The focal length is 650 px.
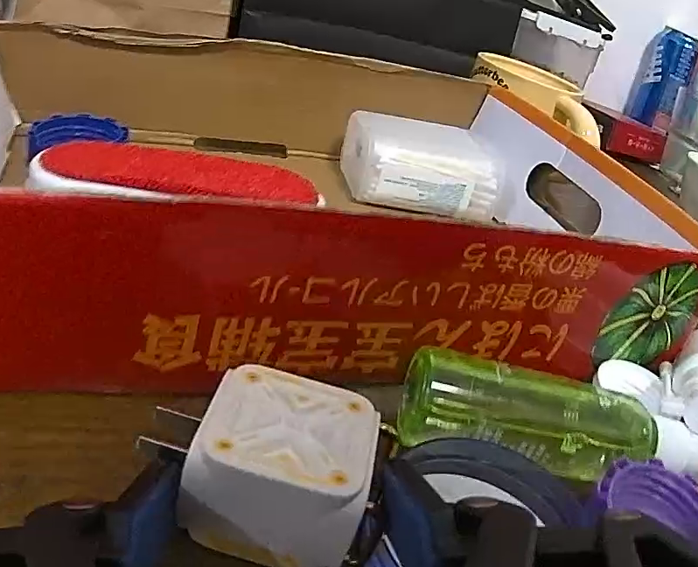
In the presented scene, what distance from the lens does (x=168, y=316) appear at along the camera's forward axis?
17.4 cm

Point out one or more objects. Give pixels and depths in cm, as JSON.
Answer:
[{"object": "white plug adapter", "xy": [278, 475], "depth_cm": 13.4}, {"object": "red box", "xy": [199, 291], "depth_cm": 17.2}]

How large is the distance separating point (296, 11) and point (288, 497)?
486 millimetres

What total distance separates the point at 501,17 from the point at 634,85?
284 millimetres

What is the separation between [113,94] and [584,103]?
54.1 cm

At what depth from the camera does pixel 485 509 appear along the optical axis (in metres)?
0.106

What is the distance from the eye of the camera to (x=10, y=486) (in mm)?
149

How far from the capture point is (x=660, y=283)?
0.236m

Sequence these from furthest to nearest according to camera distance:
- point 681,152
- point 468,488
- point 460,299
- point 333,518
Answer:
point 681,152
point 460,299
point 468,488
point 333,518

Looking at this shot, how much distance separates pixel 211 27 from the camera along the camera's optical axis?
1.768 feet

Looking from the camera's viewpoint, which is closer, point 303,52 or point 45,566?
point 45,566

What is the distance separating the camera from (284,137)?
0.388 metres

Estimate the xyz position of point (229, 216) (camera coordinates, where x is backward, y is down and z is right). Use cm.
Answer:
(-16.1, -1.7, -3.0)

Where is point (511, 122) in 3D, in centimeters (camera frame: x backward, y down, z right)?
(-39.6, -10.2, 10.3)

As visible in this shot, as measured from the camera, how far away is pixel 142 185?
9.92 inches

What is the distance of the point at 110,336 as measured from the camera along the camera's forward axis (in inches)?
6.76

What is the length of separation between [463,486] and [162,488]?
0.093 m

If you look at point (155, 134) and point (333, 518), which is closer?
point (333, 518)
